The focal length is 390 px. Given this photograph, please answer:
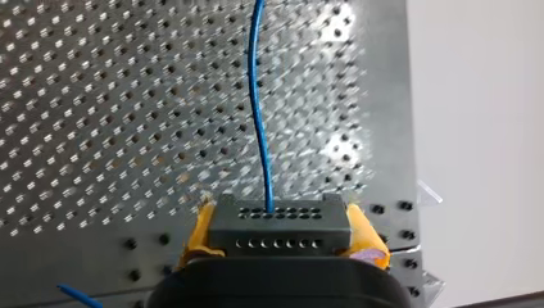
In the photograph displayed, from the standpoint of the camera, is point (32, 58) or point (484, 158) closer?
point (32, 58)

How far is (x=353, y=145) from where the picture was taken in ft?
1.25

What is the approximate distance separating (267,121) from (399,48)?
0.488 feet

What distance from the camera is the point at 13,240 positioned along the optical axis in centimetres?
34.7

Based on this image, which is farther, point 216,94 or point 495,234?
point 495,234

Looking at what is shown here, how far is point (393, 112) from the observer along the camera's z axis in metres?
0.38

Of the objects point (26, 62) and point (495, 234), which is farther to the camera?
point (495, 234)

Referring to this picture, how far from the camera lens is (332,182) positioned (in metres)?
0.38

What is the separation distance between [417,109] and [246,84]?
178mm

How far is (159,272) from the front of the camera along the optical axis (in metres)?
0.37

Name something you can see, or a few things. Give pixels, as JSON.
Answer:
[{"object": "blue cable", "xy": [257, 109]}, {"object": "grey connector block", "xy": [279, 225]}]

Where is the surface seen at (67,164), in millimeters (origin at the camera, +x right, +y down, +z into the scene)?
(-186, 0, 349)

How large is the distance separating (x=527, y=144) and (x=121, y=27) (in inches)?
16.95

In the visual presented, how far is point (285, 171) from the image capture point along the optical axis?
0.38 meters

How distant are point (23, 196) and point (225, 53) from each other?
22.2 cm

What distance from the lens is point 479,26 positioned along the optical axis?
400 mm

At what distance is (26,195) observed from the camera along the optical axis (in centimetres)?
34.6

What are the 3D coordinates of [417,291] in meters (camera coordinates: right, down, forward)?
(0.149, 0.132, 0.402)
